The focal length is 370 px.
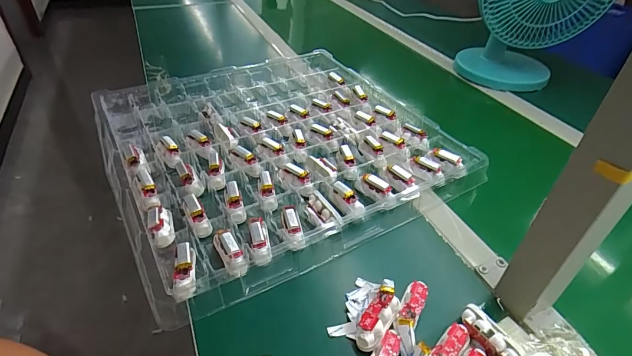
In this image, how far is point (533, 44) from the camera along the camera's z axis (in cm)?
72.2

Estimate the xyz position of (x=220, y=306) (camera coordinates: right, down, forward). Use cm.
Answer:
(-9.4, 12.7, 36.1)

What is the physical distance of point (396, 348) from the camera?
1.061 ft

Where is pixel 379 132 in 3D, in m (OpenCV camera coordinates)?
(0.102, -0.072, 0.584)

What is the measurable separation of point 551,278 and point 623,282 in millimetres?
435

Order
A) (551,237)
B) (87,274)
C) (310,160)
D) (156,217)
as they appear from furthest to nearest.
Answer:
(87,274)
(310,160)
(156,217)
(551,237)

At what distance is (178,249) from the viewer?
1.267 feet

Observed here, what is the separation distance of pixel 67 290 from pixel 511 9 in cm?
150.6

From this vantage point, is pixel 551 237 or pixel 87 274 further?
pixel 87 274

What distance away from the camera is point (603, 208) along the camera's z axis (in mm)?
272

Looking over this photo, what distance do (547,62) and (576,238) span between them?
60.7cm

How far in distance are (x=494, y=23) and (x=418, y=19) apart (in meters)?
0.37

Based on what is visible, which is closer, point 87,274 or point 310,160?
point 310,160

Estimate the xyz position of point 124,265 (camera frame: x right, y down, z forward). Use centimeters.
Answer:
(-66.0, 30.1, 125.9)

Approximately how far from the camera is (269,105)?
631 millimetres

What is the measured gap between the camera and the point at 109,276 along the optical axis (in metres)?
1.24

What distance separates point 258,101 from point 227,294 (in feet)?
1.36

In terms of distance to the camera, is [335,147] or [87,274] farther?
[87,274]

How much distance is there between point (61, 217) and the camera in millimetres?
1451

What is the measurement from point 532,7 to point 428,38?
471mm

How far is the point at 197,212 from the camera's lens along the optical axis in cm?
42.8

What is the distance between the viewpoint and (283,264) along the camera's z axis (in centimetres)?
40.4

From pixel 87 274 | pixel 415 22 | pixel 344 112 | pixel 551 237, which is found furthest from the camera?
pixel 87 274
